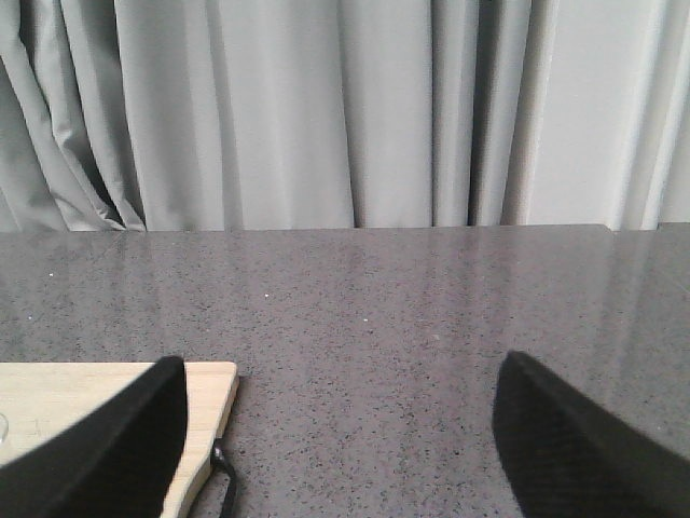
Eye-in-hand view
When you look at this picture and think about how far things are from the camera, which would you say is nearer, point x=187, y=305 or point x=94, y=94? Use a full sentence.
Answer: For point x=187, y=305 versus point x=94, y=94, closer to the camera is point x=187, y=305.
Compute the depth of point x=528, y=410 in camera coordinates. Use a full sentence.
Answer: The distance between the lens and point x=528, y=410 is 100 millimeters.
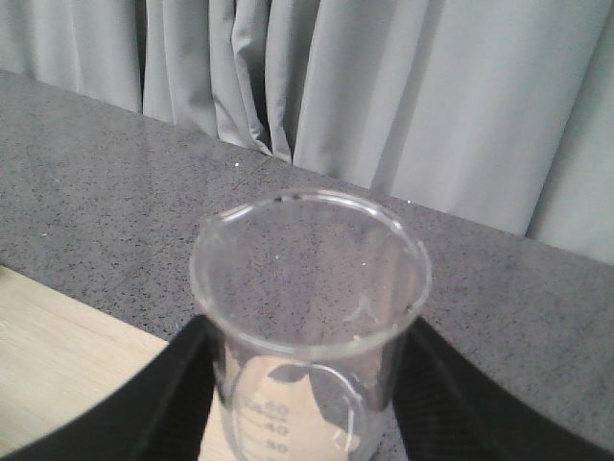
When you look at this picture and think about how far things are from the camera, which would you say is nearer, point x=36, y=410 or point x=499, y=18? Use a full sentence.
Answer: For point x=36, y=410 versus point x=499, y=18, closer to the camera is point x=36, y=410.
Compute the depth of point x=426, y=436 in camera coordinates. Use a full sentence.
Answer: The distance between the lens and point x=426, y=436 is 92 millimeters.
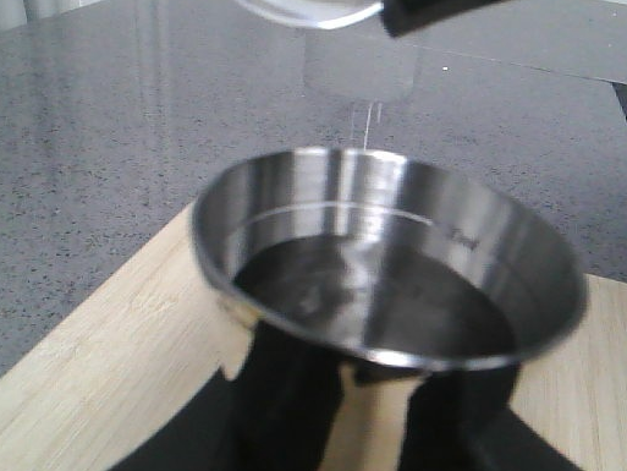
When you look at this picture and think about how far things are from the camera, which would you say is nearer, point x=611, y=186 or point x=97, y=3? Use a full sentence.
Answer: For point x=611, y=186 versus point x=97, y=3, closer to the camera is point x=611, y=186.
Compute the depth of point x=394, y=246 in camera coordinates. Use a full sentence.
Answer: The distance between the lens and point x=394, y=246 is 93 millimeters.
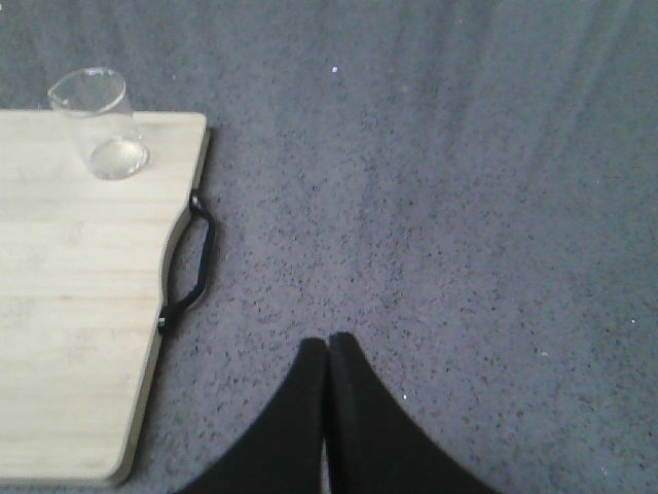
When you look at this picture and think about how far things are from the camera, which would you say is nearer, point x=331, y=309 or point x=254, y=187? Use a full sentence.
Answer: For point x=331, y=309 versus point x=254, y=187, closer to the camera is point x=331, y=309.
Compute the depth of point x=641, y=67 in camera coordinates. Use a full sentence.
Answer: The distance between the lens and point x=641, y=67 is 505 millimeters.
